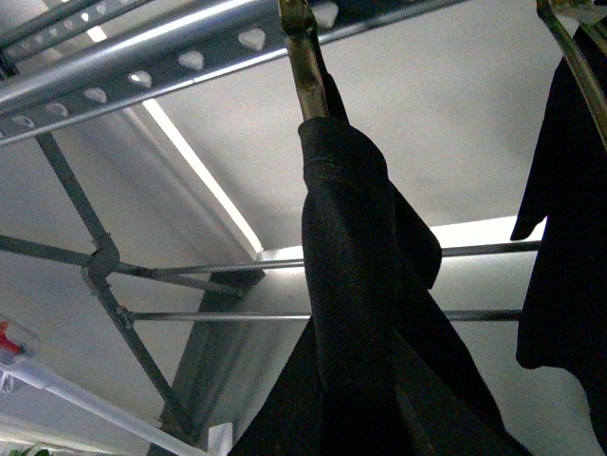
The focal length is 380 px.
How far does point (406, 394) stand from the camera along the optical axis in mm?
64

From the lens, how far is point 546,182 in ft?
1.796

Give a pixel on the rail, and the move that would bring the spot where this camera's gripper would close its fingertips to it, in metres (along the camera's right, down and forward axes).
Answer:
(171, 66), offset (-0.115, -0.156, 0.201)

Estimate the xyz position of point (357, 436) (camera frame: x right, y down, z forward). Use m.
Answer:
(0.010, 0.037, 0.068)

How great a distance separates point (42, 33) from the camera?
3.039ft

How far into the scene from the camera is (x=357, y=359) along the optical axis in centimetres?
7.1

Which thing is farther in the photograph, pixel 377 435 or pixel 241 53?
pixel 241 53

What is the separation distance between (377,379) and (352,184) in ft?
0.156

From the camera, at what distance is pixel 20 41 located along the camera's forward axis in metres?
0.946

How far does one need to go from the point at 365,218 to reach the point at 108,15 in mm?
1005

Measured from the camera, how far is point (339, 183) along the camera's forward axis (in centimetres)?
9.5

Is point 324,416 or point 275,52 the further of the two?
point 275,52

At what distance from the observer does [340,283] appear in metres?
0.078

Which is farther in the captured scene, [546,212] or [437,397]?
[546,212]

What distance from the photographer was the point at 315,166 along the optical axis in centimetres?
10.1

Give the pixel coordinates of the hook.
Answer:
(305, 57)

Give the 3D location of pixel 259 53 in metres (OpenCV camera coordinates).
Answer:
(-0.033, -0.134, 0.281)

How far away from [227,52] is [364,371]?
276 mm

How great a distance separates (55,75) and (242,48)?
175 millimetres
